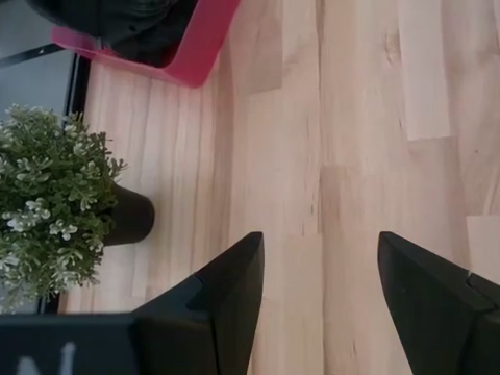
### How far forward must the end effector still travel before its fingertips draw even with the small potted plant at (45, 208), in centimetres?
Approximately 14.6 cm.

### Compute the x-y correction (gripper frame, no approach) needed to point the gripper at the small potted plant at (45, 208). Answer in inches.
Move 8.1 in to the left and 1.9 in down.

